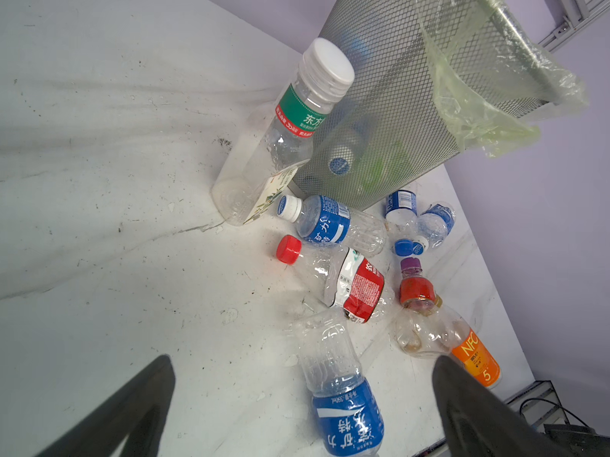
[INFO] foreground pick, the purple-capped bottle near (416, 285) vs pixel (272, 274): Pixel (272, 274).
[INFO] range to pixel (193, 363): 24 centimeters.
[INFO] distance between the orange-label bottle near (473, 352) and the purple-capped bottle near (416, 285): 13 centimeters.
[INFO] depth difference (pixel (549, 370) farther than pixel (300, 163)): 37 centimeters.
